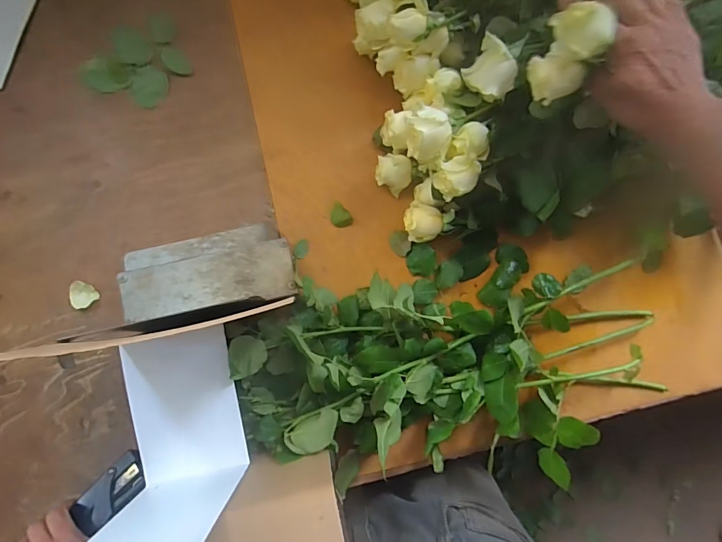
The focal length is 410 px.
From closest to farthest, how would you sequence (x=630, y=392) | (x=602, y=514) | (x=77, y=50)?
(x=77, y=50)
(x=630, y=392)
(x=602, y=514)

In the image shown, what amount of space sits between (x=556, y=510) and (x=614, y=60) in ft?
4.445

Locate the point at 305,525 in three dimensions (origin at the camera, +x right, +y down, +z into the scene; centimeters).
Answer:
(-4.8, 21.3, 33.6)

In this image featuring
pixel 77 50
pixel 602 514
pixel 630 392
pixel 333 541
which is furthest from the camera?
pixel 602 514

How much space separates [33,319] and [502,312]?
1.941 ft

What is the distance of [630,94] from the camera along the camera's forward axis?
40.0 centimetres

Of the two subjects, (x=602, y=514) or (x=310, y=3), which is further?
(x=602, y=514)

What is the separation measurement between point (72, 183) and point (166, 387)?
0.299 m

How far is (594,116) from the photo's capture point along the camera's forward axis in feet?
1.444

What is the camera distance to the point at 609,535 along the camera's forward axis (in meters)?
1.362

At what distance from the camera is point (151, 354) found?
1.490 ft

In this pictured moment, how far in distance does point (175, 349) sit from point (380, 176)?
334 mm

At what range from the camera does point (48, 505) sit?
1.570 ft

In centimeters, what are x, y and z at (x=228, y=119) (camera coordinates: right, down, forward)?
(-18.0, -20.4, 55.3)

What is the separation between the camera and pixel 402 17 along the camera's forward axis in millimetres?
471

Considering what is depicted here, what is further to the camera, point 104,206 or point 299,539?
point 104,206

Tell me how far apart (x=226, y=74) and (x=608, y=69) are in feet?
1.444

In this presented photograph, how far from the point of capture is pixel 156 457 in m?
0.445

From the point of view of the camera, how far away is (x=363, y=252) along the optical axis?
0.568 meters

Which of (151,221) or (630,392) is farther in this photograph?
(630,392)

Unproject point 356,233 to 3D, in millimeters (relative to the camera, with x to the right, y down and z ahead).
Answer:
(-9, -51, 569)

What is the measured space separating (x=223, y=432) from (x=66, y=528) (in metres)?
0.204

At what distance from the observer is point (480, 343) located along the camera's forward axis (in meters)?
0.550
